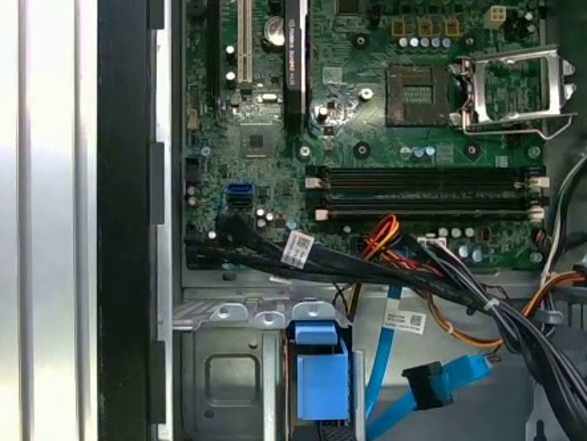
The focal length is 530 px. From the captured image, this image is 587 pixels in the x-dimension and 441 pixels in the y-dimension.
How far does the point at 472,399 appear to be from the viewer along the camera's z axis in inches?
14.41

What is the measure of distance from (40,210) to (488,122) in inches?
12.29

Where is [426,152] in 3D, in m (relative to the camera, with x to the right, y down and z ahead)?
(0.088, -0.045, 0.353)

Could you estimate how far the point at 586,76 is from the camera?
12.87 inches

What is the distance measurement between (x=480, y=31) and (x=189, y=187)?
8.84 inches

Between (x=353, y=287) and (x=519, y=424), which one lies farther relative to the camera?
(x=519, y=424)

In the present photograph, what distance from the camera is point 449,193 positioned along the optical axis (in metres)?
0.352

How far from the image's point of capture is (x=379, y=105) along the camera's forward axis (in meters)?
0.362

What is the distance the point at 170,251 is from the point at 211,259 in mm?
146

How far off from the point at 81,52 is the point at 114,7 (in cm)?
20.0

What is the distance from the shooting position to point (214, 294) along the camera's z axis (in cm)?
35.8

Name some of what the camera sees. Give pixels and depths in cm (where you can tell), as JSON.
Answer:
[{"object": "blue wire", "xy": [422, 388]}, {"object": "disk", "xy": [319, 385], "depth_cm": 21.1}]

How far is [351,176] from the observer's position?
0.350m

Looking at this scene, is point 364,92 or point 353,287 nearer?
point 353,287

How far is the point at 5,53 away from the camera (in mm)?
374

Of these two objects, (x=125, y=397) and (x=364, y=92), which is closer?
(x=125, y=397)

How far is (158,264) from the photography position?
20.1 cm

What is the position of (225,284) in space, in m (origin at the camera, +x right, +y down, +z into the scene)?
(-0.047, 0.044, 0.360)
